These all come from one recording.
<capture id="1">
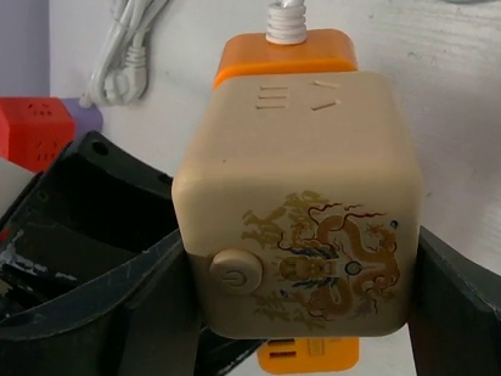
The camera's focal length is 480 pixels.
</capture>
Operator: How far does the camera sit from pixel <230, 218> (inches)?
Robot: Pixel <230, 218> lies at roughly 4.3 inches from the camera.
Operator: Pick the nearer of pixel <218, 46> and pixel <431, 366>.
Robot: Checking pixel <218, 46> against pixel <431, 366>, the one with less depth is pixel <431, 366>.
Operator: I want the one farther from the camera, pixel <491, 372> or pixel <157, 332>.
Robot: Between pixel <491, 372> and pixel <157, 332>, the one lying at greater depth is pixel <157, 332>.
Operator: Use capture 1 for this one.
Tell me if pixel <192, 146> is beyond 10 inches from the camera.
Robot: no
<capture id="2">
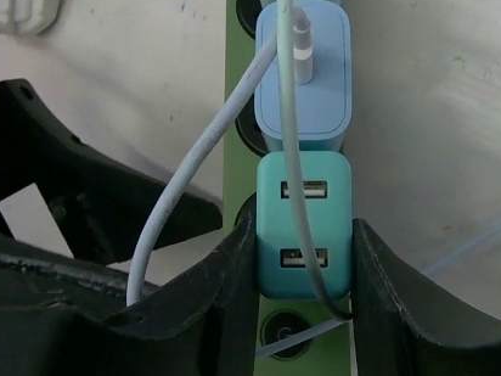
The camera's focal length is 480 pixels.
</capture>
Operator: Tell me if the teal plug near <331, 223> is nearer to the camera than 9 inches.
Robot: yes
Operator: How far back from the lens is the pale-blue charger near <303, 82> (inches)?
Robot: The photo places the pale-blue charger near <303, 82> at a depth of 5.3 inches.
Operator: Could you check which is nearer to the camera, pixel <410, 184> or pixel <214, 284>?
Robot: Of pixel <410, 184> and pixel <214, 284>, the camera is closer to pixel <214, 284>.
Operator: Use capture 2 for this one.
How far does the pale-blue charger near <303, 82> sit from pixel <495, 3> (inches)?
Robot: From pixel <495, 3> to the pale-blue charger near <303, 82> it is 4.2 inches.
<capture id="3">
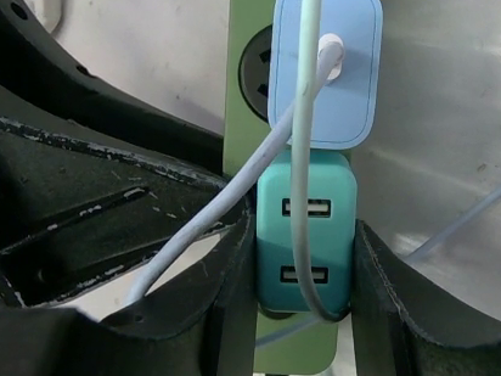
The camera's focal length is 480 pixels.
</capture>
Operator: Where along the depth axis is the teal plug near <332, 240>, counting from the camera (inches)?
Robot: The range from the camera to the teal plug near <332, 240> is 5.2 inches.
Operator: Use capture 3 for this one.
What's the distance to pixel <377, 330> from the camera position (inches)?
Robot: From where the picture was taken, pixel <377, 330> is about 3.6 inches away.
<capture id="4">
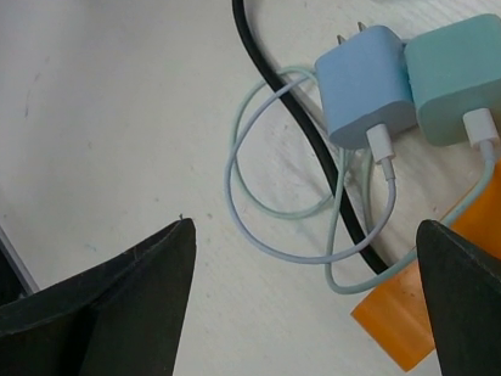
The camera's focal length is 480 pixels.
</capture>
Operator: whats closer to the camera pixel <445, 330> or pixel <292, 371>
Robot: The nearer to the camera, of pixel <445, 330> and pixel <292, 371>, is pixel <445, 330>.
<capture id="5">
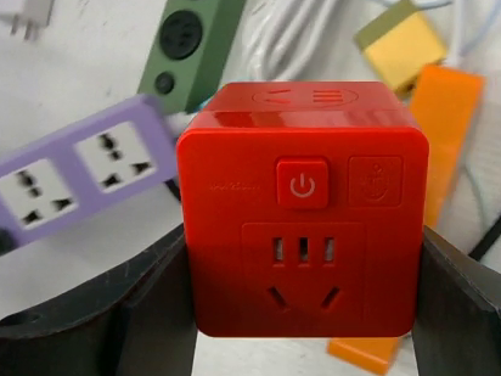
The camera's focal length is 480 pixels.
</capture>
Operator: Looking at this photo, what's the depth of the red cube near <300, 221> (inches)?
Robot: Judging by eye, the red cube near <300, 221> is 4.5 inches from the camera.
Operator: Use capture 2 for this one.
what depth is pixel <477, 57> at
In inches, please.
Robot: The estimated depth of pixel <477, 57> from the camera is 7.3 inches.
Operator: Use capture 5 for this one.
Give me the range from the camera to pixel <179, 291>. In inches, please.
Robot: The photo places pixel <179, 291> at a depth of 4.7 inches.
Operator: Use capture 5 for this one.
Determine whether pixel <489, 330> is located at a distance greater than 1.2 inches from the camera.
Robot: yes
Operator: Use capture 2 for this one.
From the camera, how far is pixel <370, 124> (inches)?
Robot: Pixel <370, 124> lies at roughly 8.3 inches from the camera.
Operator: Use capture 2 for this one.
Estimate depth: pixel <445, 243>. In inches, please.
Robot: From the lens, pixel <445, 243> is about 7.6 inches away.
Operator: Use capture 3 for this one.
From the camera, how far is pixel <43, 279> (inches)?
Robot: Pixel <43, 279> is at a depth of 6.7 inches.
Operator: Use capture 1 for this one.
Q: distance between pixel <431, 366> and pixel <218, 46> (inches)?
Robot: The vector from pixel <431, 366> to pixel <218, 46> has a length of 11.3 inches.
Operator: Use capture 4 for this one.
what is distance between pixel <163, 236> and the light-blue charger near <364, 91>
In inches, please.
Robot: In the real scene, pixel <163, 236> and the light-blue charger near <364, 91> are separated by 4.6 inches, point to point.
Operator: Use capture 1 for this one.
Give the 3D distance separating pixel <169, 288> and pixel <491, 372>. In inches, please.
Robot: Measured point to point, pixel <169, 288> and pixel <491, 372> are 2.7 inches apart.
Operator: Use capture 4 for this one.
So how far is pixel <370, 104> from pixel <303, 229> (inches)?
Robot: The real-world distance between pixel <370, 104> and pixel <303, 229> is approximately 3.6 inches.
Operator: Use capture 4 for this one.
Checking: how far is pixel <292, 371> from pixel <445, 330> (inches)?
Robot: Going straight from pixel <292, 371> to pixel <445, 330> covers 7.2 inches.
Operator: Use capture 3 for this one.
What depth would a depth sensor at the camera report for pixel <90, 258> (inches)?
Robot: The distance between the lens and pixel <90, 258> is 6.7 inches.
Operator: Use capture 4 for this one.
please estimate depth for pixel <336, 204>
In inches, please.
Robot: The camera sees pixel <336, 204> at a depth of 9.1 inches.
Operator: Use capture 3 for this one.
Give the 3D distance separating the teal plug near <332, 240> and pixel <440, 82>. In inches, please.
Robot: Taking depth into account, the teal plug near <332, 240> and pixel <440, 82> are 3.1 inches apart.
